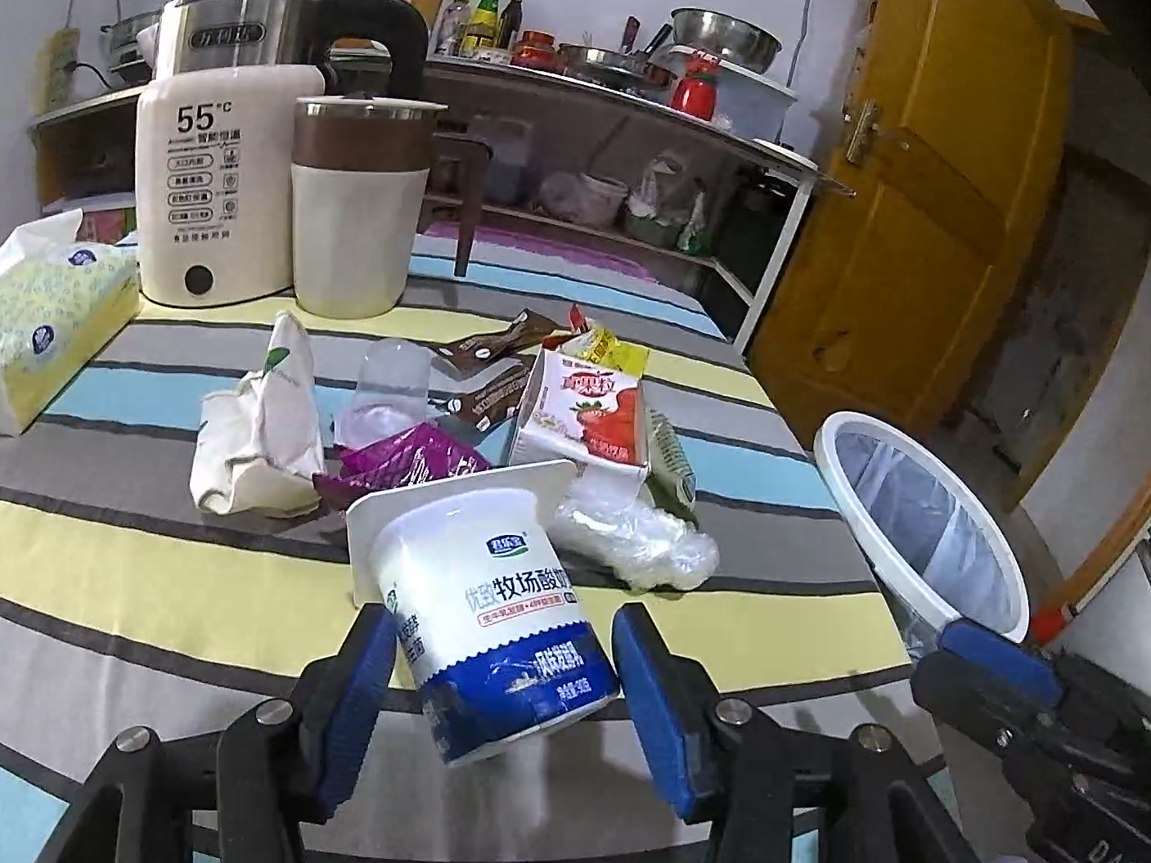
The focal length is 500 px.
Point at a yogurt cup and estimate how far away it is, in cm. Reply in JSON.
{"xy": [496, 635], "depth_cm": 10.6}
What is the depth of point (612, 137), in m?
1.07
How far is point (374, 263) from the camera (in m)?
0.27
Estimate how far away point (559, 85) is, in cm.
68.9
